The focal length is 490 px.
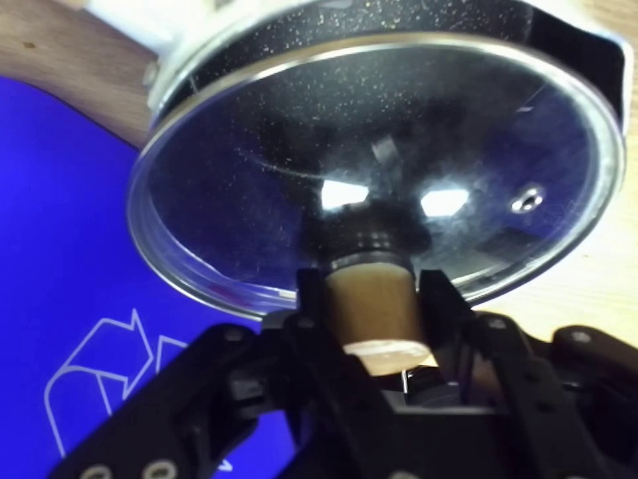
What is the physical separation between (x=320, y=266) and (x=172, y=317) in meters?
0.073

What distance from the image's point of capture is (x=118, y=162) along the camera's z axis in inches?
8.90

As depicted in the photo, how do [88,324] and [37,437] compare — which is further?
[88,324]

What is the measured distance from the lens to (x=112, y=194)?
21.4 centimetres

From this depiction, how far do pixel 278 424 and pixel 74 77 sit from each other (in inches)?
7.56

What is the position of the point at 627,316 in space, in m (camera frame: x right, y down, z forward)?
(0.292, 0.073, 0.485)

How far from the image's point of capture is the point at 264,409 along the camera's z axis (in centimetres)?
11.9

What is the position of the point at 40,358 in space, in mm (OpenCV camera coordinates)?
(-95, 41, 161)

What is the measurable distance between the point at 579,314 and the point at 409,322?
39.2 cm

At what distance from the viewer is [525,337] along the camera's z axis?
12.7 cm

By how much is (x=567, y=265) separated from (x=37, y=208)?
0.372 m

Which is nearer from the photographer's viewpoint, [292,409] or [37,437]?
[292,409]

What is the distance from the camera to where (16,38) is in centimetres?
20.8

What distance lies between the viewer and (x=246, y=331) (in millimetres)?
120

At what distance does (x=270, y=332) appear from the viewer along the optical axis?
129 millimetres

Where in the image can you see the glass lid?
(260, 192)

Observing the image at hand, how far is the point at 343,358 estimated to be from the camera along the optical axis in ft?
0.340

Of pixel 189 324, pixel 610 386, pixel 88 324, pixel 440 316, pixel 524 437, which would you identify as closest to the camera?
pixel 524 437
